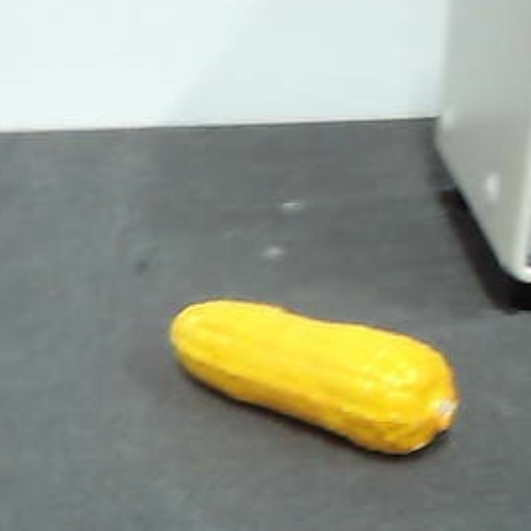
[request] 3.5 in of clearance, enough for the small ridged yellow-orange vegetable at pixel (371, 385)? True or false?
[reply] true
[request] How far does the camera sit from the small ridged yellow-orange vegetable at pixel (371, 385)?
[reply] 13.1 in
